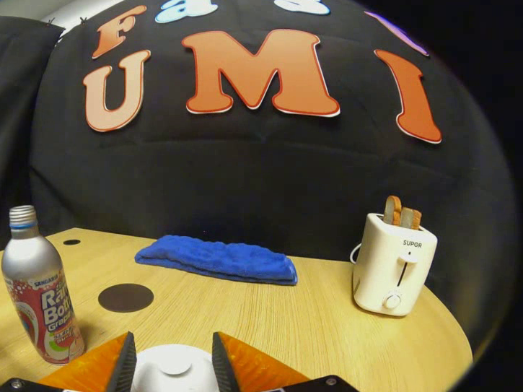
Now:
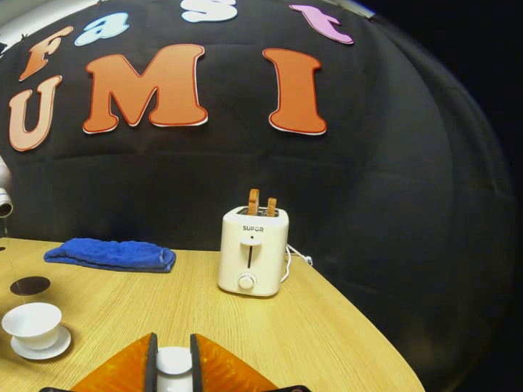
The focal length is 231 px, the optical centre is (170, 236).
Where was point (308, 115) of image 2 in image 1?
[427, 122]
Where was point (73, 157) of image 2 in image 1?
[172, 140]
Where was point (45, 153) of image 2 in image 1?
[135, 135]
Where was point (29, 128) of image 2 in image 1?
[111, 106]
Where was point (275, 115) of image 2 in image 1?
[401, 118]
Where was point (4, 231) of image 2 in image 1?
[76, 221]
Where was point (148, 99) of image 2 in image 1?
[269, 81]
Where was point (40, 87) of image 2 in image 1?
[123, 63]
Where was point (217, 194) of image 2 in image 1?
[342, 197]
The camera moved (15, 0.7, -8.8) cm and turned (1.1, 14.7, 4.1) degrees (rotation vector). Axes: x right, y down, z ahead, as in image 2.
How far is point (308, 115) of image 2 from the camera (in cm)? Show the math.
Same point in image 1: (427, 122)
Lens distortion: too large to triangulate
Depth ≈ 40.6 cm
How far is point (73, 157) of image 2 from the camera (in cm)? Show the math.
Same point in image 1: (172, 140)
Lens distortion: too large to triangulate
Depth ≈ 63.7 cm
